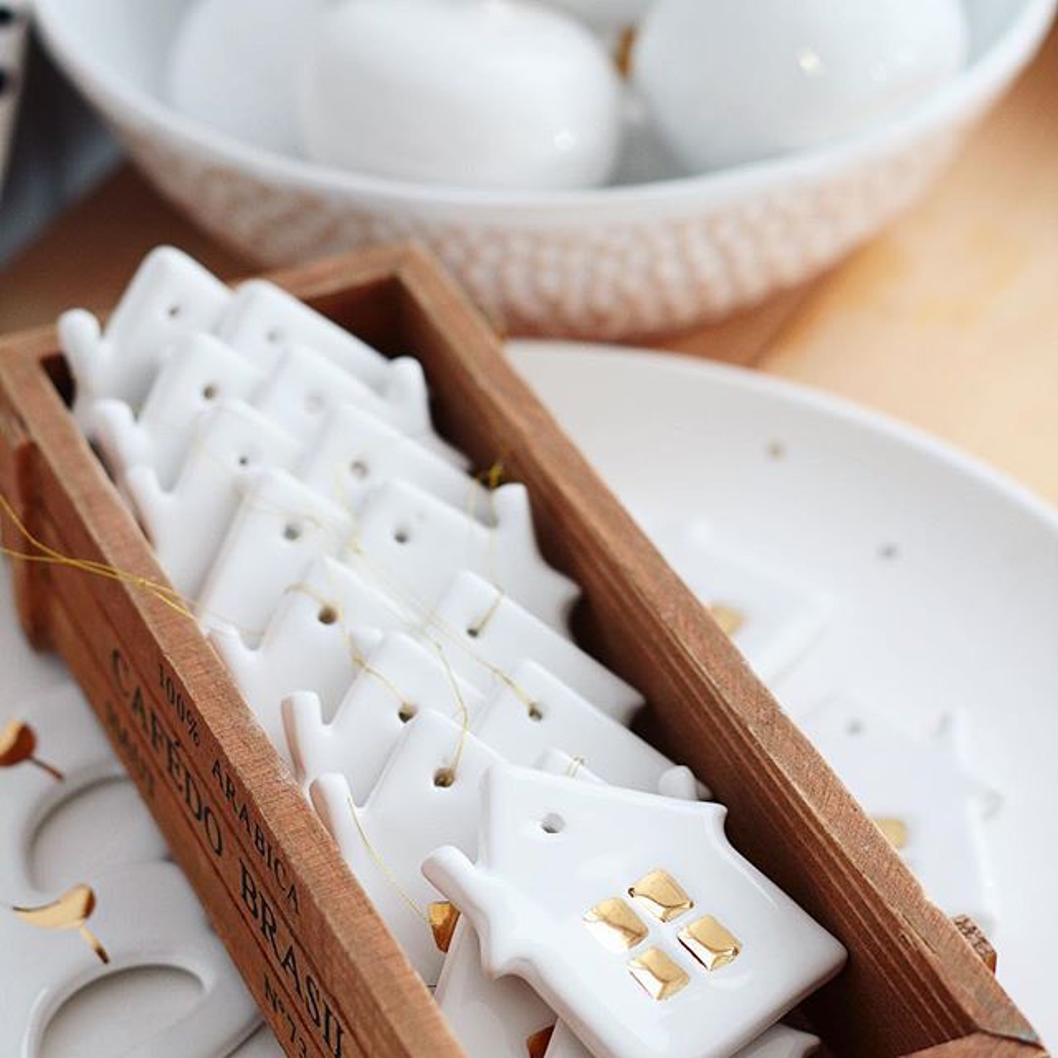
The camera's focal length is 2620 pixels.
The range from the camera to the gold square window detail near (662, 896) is 38.4 cm.
